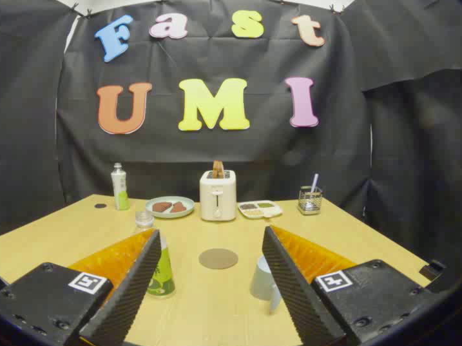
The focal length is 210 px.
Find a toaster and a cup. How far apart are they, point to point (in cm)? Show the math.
Toaster: pixel (218, 194), depth ≈ 64.3 cm
Cup: pixel (264, 281), depth ≈ 25.6 cm
Gap across the image ≈ 9.9 cm
Depth gap = 64.3 − 25.6 = 38.7 cm
Straight-line distance = √(gap across the image² + depth gap²) = √(9.9² + 38.7²) = 39.9 cm
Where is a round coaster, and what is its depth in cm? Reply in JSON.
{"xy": [218, 258], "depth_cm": 41.1}
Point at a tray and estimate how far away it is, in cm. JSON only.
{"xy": [259, 209], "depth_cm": 72.5}
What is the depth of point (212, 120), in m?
0.968
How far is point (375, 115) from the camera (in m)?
0.883
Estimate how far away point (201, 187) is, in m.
0.661
